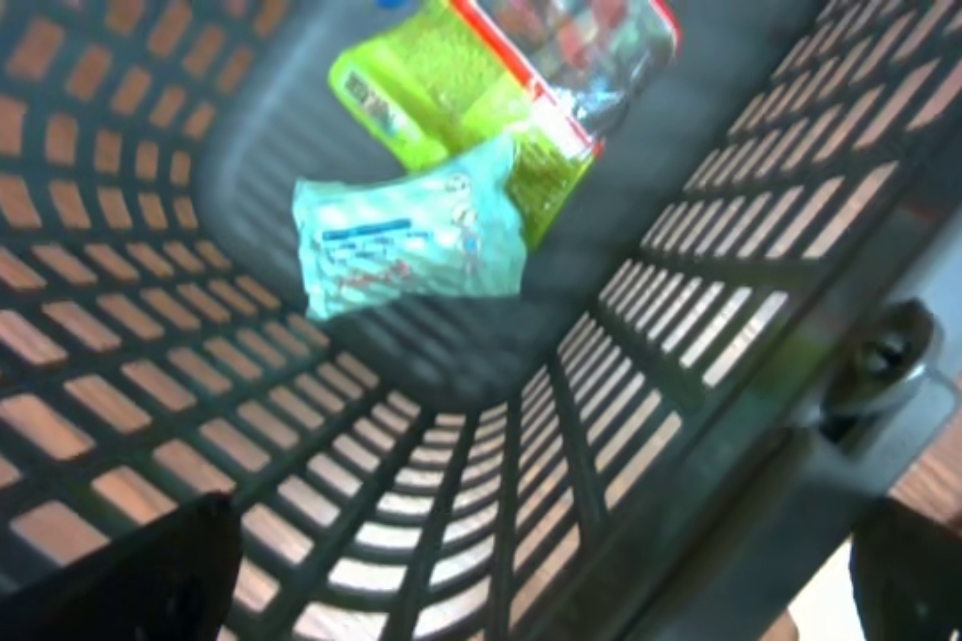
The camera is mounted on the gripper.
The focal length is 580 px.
If you scatter-plot the objects' pixel coordinates on matplotlib's default y-up axes without inverting them, which of the pale blue-green packet near (410, 241) or the lime-green packet near (432, 88) is plotted lower?
Answer:
The lime-green packet.
Would a sideways shift to the camera's right take the gripper away from or toward the pale blue-green packet near (410, 241)?
Answer:
Away from.
